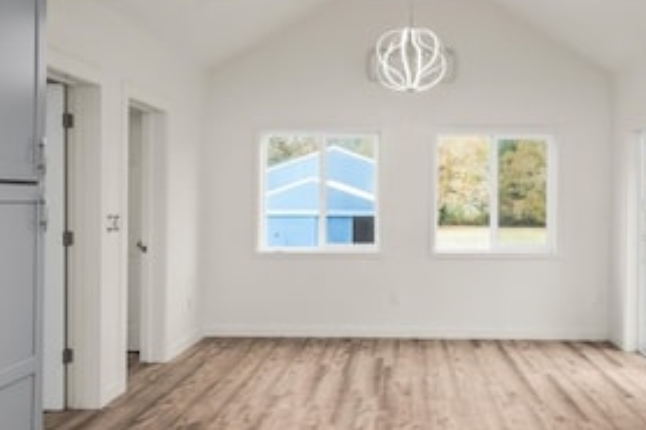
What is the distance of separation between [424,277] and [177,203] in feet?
8.12

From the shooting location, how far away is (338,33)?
7399 mm

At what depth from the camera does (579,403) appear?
4.93m

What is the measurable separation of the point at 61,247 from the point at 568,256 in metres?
4.63

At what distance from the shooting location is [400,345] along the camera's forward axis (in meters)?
7.06

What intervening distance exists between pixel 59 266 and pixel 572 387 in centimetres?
366

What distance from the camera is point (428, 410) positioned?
4859 mm

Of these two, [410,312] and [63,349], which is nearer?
[63,349]

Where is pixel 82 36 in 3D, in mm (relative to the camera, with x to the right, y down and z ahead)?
(-1460, -1105, 4759)

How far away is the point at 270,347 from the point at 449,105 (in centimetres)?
290

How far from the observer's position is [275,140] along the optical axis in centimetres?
764

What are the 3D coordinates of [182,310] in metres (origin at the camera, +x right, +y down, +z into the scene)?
(-1.24, 0.86, 6.93)

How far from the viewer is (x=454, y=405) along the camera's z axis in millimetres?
4957

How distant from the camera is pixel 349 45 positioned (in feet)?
24.2

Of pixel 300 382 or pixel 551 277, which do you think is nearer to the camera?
pixel 300 382

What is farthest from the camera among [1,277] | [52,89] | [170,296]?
[170,296]

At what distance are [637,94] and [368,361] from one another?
10.9 feet

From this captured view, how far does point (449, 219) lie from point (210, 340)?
2.62 meters

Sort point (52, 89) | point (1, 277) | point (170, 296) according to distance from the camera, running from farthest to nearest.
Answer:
point (170, 296) → point (52, 89) → point (1, 277)

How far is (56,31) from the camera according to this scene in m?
4.44

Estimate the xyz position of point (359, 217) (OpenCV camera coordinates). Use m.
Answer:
(0.39, 0.02, 7.57)

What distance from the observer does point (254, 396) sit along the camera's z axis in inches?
210
